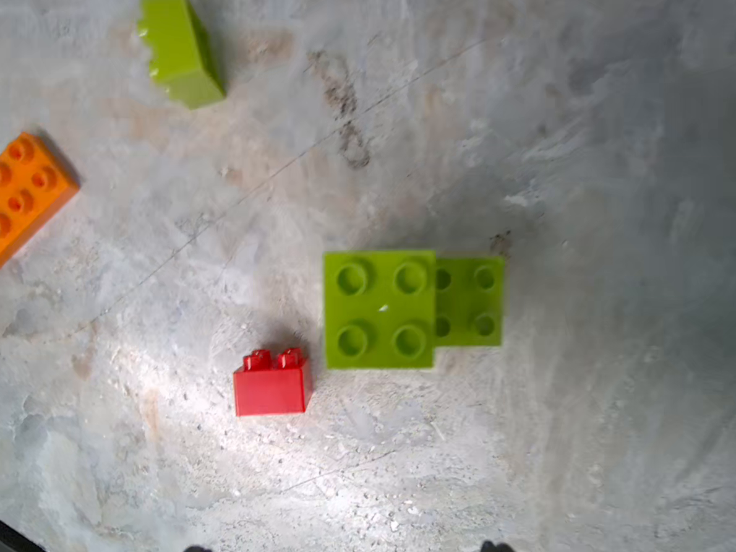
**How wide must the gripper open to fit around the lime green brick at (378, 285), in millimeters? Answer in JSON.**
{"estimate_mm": 38}

